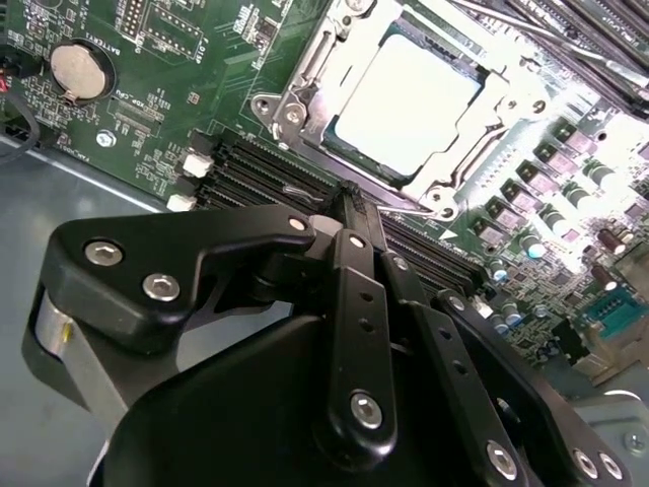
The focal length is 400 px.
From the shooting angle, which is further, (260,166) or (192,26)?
(260,166)

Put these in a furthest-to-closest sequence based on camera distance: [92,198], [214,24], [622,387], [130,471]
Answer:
[622,387] > [92,198] > [214,24] > [130,471]

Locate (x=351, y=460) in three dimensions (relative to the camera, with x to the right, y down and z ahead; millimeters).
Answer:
(4, 33, 61)

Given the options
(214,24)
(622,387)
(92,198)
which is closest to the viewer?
(214,24)

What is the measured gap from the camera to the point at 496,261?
0.20m

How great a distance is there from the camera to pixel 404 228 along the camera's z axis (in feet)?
0.62

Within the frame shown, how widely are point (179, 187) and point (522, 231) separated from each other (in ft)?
0.52

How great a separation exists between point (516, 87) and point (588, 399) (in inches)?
6.12

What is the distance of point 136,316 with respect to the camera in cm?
6.8

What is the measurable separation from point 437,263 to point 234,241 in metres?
0.13

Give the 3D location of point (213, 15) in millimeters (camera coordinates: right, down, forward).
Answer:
(-40, -82, 146)

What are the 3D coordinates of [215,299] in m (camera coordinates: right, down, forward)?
(-0.027, 0.015, 0.101)

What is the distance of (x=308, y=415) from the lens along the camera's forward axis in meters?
0.07

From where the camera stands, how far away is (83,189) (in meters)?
0.17

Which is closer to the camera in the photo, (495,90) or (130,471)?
(130,471)

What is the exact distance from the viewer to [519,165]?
0.570ft

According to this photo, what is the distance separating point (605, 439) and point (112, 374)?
0.20 metres

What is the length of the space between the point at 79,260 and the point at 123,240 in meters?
0.01

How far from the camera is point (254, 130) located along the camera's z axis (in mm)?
169

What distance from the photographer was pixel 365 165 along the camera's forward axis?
174 mm

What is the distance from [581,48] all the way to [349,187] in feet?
0.33

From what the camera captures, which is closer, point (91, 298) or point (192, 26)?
point (91, 298)

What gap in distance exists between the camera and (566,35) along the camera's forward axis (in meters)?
0.14
